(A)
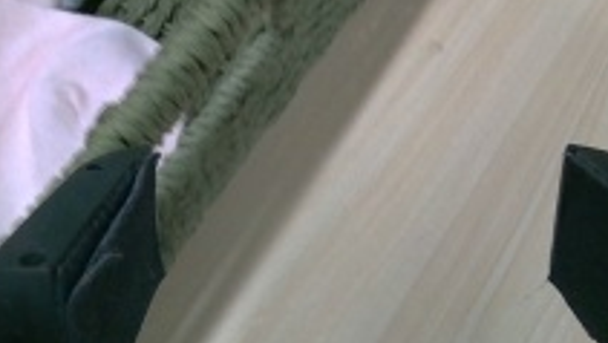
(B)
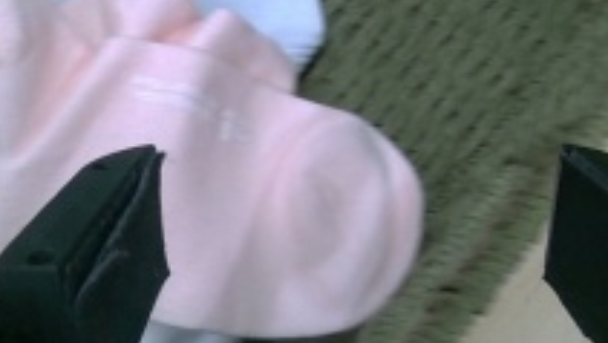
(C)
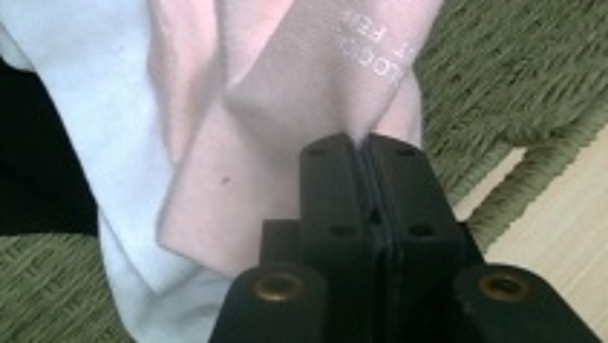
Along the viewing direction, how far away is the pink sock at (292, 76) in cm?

14

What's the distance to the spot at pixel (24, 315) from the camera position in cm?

26

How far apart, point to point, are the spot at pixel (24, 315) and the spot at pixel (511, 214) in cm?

20

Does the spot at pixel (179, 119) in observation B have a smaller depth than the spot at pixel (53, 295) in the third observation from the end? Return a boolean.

False

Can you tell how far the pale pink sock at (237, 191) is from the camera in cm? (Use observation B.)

19

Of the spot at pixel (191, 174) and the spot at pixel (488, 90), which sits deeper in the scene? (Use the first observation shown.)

spot at pixel (488, 90)

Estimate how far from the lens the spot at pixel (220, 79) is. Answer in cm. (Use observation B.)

19

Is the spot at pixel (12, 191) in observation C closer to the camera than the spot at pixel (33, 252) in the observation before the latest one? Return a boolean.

False

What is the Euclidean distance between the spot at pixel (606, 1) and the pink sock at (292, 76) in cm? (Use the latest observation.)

21

